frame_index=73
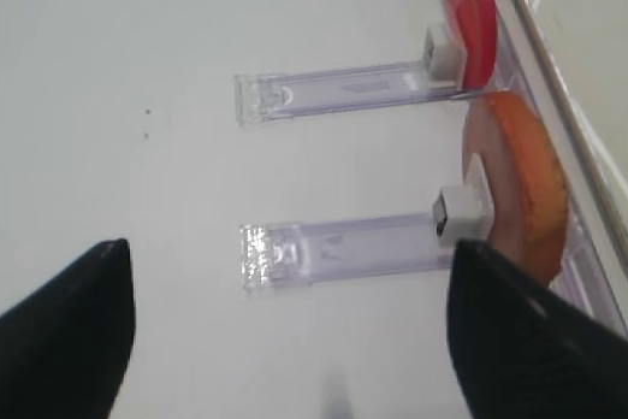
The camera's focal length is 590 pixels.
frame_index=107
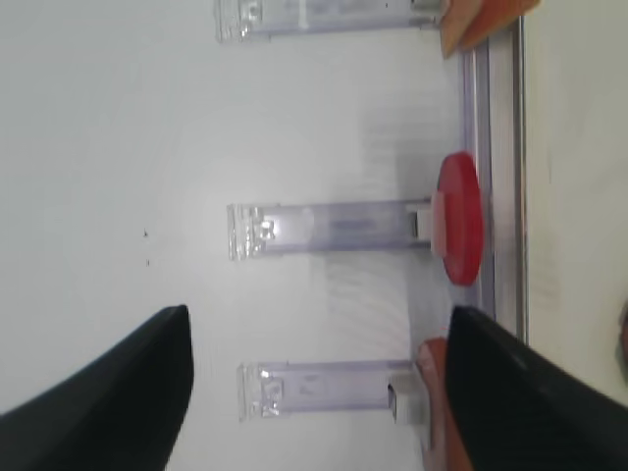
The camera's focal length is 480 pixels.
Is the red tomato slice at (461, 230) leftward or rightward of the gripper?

right

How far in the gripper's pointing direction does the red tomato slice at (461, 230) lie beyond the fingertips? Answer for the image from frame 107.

14.5 cm

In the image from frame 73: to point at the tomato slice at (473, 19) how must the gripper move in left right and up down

10.8 cm right, 0.5 cm up

